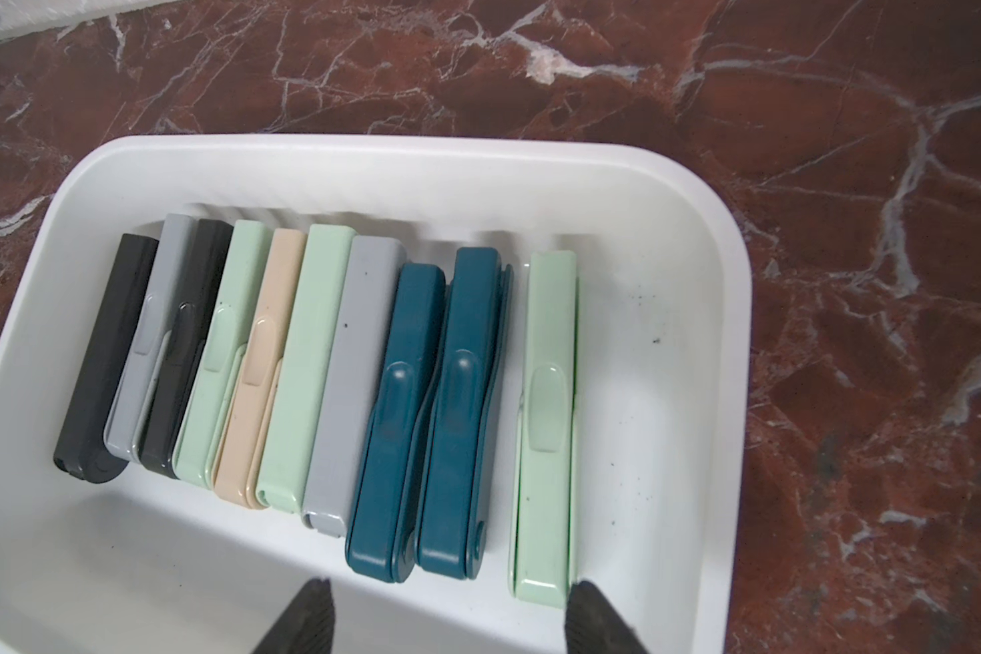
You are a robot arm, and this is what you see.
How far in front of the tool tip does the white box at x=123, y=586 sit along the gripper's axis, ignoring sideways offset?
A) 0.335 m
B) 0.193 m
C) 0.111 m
C) 0.111 m
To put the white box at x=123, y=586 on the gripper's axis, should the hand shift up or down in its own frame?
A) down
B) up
A) down
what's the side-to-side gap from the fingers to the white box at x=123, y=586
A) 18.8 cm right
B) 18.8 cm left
B) 18.8 cm left
